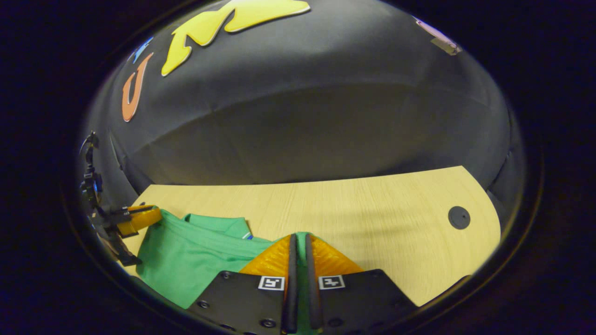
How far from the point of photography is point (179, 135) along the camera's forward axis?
24.6cm

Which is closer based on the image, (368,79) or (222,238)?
(368,79)

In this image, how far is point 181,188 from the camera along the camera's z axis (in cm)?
35.0

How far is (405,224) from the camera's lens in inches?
6.17

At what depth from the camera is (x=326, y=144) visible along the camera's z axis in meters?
0.235

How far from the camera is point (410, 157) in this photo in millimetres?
230

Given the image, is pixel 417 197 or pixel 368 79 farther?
pixel 417 197

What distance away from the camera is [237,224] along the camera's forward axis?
20.8 centimetres

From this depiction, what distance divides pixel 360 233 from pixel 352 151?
0.489 ft

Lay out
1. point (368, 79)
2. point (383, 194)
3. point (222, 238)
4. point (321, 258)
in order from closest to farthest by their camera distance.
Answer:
point (321, 258) < point (368, 79) < point (222, 238) < point (383, 194)

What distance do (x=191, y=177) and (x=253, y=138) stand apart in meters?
0.254

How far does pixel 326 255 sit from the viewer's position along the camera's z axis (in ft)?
0.308

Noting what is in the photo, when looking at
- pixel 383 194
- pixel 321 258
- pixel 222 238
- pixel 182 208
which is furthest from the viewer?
pixel 182 208

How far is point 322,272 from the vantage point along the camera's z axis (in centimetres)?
7.0

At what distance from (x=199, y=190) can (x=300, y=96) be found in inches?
13.57

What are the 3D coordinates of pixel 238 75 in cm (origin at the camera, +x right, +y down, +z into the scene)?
(-9.2, -16.7, 16.7)

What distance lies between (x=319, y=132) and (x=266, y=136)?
0.282 ft

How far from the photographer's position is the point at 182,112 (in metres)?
0.210

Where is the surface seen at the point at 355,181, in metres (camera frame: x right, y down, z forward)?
(0.104, 0.021, 0.261)

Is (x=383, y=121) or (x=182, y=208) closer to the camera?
(x=383, y=121)

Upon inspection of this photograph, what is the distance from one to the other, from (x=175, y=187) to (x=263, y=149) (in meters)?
0.375

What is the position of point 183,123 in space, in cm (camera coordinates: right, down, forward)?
(-24.3, -11.4, 22.6)

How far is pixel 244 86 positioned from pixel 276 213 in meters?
0.232
